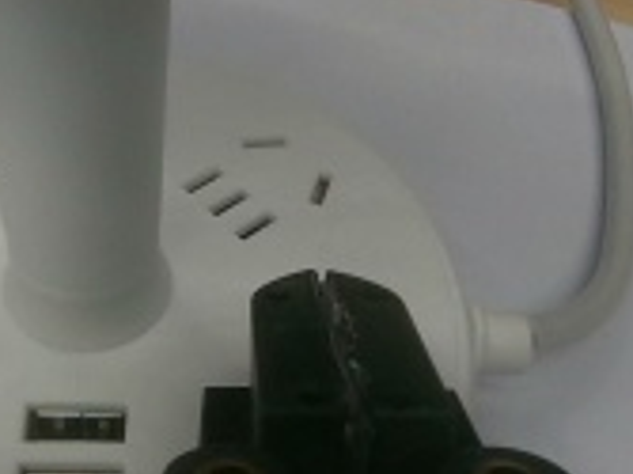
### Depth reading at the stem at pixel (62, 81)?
0.083 m

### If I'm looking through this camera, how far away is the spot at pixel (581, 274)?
0.182 m

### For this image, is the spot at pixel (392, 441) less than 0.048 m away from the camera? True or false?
false

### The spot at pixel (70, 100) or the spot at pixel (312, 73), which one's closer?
the spot at pixel (70, 100)

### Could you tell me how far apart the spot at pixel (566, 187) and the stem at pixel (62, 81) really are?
0.143 m

